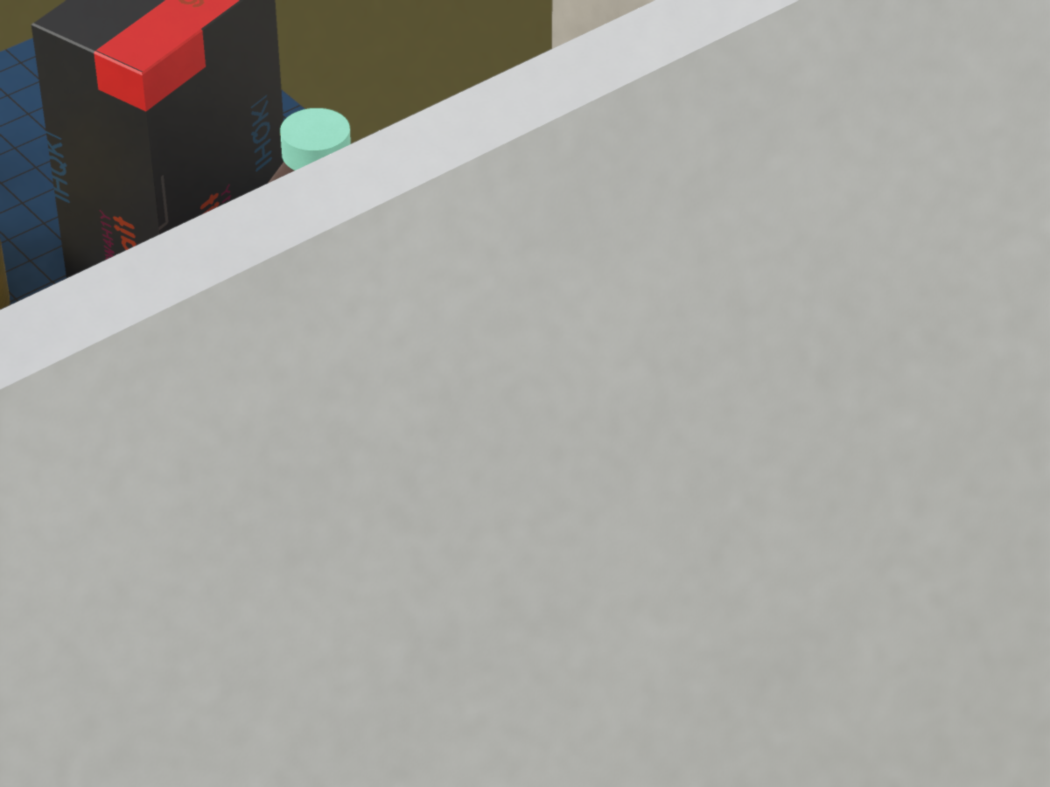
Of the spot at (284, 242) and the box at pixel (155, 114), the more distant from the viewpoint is the box at pixel (155, 114).
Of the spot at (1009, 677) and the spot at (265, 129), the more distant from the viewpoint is the spot at (265, 129).
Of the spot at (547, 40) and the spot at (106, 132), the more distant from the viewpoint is the spot at (547, 40).
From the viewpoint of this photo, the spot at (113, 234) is 137 cm away.
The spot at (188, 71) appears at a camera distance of 132 cm.
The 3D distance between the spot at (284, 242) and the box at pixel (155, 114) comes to 74 cm.
